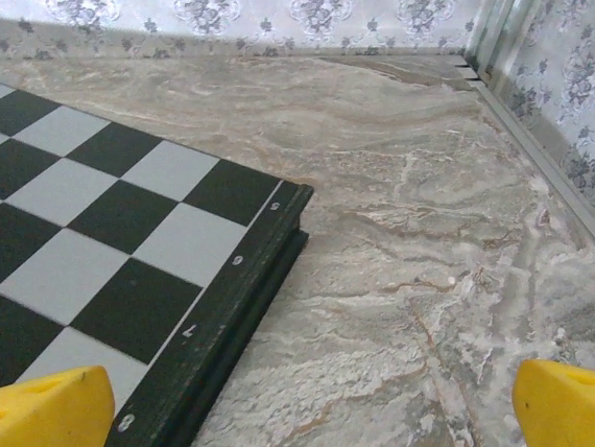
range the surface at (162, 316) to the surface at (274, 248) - 59 mm
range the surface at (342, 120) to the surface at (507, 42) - 252 mm
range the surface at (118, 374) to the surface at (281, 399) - 74 mm
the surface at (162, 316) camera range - 172 mm
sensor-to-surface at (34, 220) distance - 203 mm
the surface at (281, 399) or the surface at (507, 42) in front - the surface at (281, 399)
